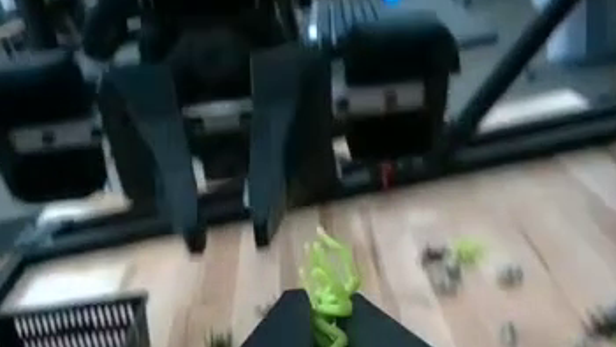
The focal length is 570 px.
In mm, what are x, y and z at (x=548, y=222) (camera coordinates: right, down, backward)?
(217, 46, -528)

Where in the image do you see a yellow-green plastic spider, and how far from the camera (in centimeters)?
(326,305), 9.7 centimeters

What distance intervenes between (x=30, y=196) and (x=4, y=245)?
2925mm

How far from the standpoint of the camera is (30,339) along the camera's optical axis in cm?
48.0

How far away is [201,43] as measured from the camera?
229mm

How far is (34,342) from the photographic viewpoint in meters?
0.480

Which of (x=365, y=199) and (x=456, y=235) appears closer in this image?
(x=456, y=235)

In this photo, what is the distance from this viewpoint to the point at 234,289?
535 mm

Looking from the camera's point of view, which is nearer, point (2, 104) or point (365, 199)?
point (2, 104)

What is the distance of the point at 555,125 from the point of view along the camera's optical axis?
2.196 feet

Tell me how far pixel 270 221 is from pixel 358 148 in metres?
0.092

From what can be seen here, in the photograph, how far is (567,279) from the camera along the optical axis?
454mm

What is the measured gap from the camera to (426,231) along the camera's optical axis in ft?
1.829

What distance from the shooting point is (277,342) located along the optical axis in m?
0.080

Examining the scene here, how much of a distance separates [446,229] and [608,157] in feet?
0.661

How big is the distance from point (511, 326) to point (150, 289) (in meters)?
0.343

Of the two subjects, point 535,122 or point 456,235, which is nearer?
point 456,235

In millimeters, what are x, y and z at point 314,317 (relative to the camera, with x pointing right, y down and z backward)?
(1, 24, -92)
